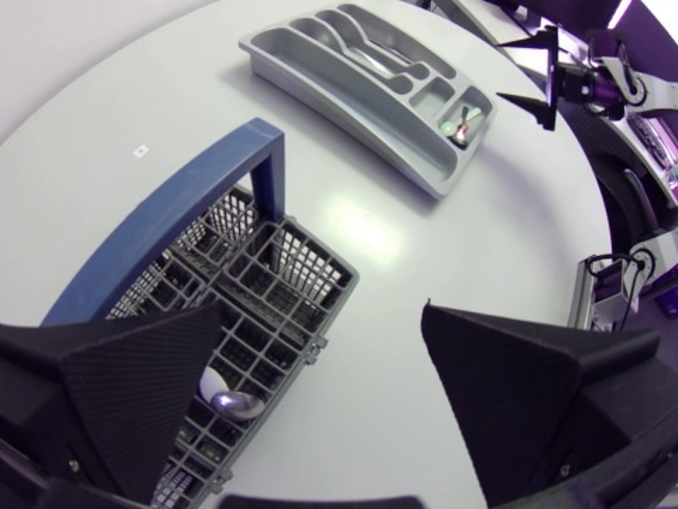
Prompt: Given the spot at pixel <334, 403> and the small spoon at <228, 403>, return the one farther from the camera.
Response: I think the spot at pixel <334, 403>.

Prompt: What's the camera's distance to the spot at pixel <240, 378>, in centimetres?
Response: It's 17.5 cm away.

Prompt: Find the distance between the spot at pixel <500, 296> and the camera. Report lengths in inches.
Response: About 14.6 in from the camera.

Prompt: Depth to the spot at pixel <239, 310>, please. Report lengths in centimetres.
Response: About 18.2 cm from the camera.

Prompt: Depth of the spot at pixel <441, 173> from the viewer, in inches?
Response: It's about 16.5 in away.

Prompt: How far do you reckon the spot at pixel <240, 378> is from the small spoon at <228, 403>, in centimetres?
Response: Somewhere around 3.3 cm.

